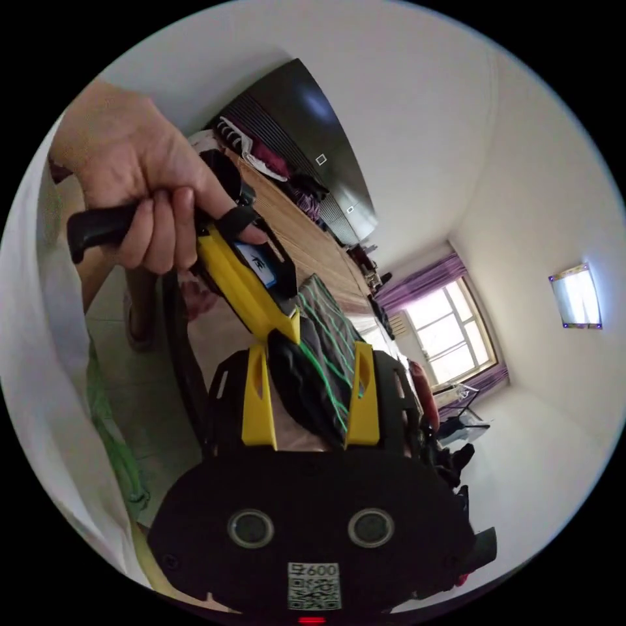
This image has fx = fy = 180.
proximity winner point [370, 201] vs point [340, 261] ... point [340, 261]
distance camera to point [445, 333] ... 4.04 metres
closer to viewer point [372, 201] vs point [435, 422] ... point [435, 422]
